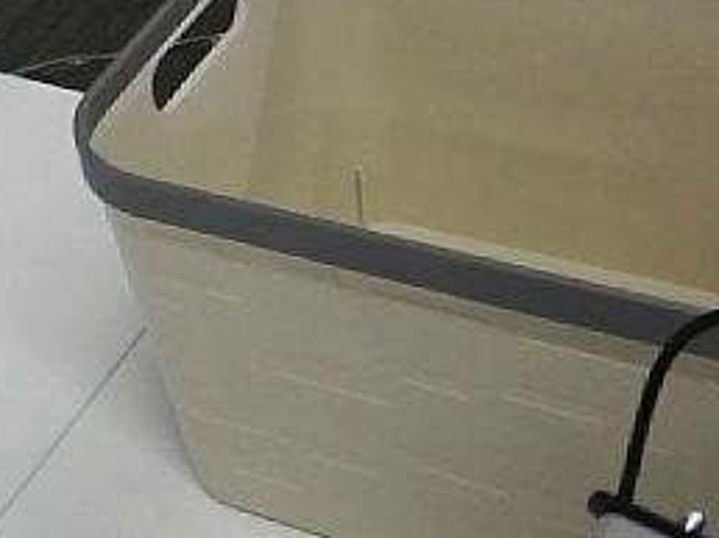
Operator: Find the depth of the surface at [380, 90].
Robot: 0.733 m
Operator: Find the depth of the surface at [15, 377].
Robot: 0.725 m
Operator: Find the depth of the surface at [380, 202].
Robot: 0.772 m
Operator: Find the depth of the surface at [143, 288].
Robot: 0.553 m
